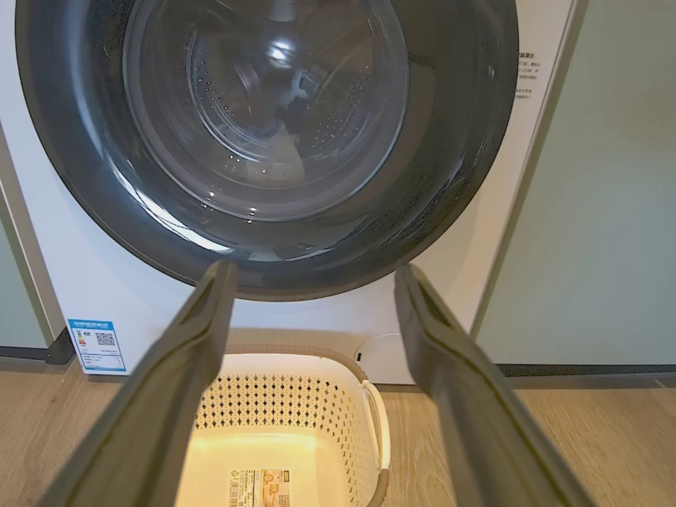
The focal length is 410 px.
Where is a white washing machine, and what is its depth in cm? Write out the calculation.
Position in the image: (259, 91)
Edge pixels: (10, 151), (528, 151)
Apparent size = 528 - 10 = 518 px
Physical size: about 59.0 cm
Depth = focal length * physical size / apparent size = 410 * 59.0 / 518 = 46.7 cm
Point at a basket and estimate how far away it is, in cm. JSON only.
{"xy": [285, 465], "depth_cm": 56.2}
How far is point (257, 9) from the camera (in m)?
0.407
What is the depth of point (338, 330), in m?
0.600
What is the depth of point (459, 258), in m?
0.533
